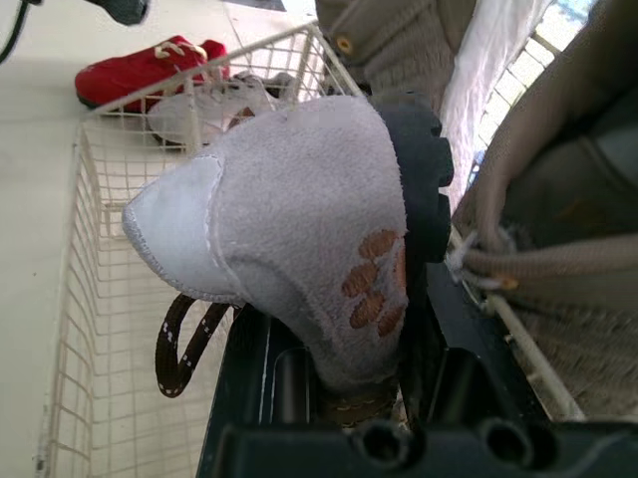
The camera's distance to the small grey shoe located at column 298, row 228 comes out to 53 millimetres.
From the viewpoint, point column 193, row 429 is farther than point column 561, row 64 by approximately 155 millimetres.
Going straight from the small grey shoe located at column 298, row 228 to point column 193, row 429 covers 231 millimetres.
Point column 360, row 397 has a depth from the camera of 68 millimetres.
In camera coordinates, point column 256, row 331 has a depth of 62 millimetres.
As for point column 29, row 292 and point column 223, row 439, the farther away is point column 29, row 292.
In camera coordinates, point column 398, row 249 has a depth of 57 millimetres.
